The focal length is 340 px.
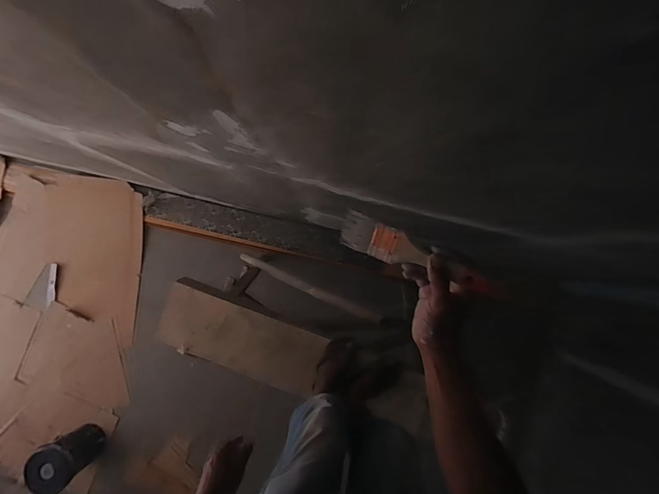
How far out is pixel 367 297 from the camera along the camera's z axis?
2053 millimetres

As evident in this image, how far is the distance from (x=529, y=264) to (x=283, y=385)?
3.052ft

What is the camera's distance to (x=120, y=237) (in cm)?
252.2

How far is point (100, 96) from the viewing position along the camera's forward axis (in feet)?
2.378

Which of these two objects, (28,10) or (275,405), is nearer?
(28,10)

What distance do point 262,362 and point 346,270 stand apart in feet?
3.130

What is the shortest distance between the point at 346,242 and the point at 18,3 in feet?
1.630

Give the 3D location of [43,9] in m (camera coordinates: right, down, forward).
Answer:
(-0.348, -0.289, 0.420)

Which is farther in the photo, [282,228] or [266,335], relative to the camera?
[282,228]

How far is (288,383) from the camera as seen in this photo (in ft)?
4.219

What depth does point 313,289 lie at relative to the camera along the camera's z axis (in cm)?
188.0

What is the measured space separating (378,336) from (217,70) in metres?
0.975

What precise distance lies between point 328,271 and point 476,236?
139.7cm

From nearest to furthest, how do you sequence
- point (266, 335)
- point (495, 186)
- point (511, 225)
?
point (495, 186) < point (511, 225) < point (266, 335)

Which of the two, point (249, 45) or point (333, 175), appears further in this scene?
point (333, 175)

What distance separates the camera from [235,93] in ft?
1.752

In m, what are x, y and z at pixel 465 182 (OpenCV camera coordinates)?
(0.345, -0.164, 0.876)

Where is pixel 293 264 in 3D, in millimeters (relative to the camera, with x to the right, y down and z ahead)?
(-272, 130, 2589)

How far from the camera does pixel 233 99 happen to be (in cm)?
56.0

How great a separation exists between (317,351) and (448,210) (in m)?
0.679

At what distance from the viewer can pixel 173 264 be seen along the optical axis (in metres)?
2.668

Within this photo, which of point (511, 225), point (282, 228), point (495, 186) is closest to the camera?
point (495, 186)

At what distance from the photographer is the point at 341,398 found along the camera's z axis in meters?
1.236
